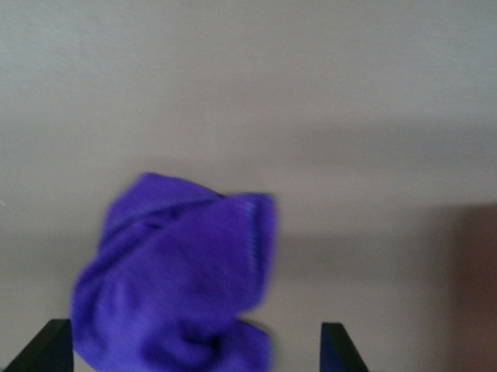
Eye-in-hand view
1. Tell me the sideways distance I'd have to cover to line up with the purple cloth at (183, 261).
left: 0.7 inches
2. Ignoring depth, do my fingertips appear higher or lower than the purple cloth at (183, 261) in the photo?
lower
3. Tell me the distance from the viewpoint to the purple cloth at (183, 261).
about 10.9 inches
